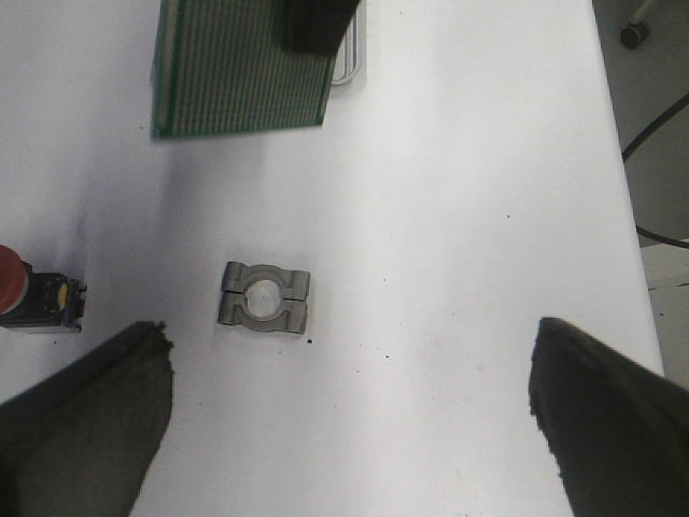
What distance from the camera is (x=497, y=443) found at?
11.94 inches

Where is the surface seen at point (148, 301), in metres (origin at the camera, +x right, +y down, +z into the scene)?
(-0.123, 0.041, 0.330)

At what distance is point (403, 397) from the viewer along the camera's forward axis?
0.311m

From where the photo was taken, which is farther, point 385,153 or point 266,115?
point 385,153

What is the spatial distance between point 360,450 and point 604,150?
0.255 metres

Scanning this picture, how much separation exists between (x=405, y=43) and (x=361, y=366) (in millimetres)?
237

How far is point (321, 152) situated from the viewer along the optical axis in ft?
1.198

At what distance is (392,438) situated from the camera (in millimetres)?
304

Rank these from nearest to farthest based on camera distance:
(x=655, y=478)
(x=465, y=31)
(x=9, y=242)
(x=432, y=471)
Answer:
(x=655, y=478), (x=432, y=471), (x=9, y=242), (x=465, y=31)

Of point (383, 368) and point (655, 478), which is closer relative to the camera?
point (655, 478)

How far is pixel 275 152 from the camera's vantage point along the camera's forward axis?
14.38 inches

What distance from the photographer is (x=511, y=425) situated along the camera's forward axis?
0.306 metres

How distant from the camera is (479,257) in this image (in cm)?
33.9

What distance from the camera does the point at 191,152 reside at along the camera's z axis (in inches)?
14.39

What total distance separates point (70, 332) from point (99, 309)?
20 millimetres

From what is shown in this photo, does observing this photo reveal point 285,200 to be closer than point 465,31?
Yes

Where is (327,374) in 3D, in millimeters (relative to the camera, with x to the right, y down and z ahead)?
(-11, 83, 316)

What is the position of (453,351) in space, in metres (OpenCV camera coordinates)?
(0.066, 0.071, 0.320)

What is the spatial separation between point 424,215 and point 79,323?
226 millimetres

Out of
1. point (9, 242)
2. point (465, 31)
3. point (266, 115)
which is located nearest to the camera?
point (266, 115)

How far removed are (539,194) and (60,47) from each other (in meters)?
0.360

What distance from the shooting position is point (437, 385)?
314 mm

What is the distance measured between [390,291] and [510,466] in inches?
4.70
